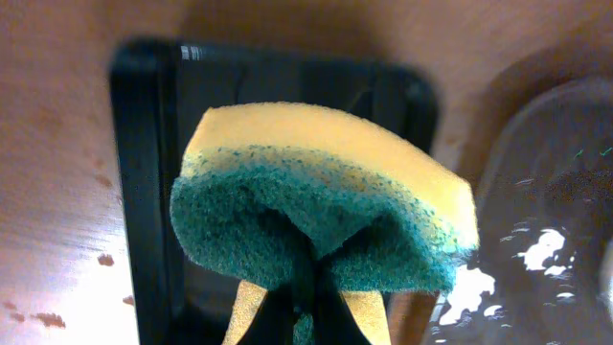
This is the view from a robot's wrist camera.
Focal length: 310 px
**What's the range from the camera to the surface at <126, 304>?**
11.6 inches

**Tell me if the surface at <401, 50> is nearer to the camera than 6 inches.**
no

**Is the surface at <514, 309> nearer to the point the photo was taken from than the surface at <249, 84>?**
no

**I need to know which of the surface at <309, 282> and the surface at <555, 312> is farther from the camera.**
the surface at <555, 312>

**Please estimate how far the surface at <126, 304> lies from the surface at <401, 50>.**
12.7 inches

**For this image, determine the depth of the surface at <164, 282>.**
10.7 inches

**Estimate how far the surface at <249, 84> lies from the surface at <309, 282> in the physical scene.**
6.5 inches

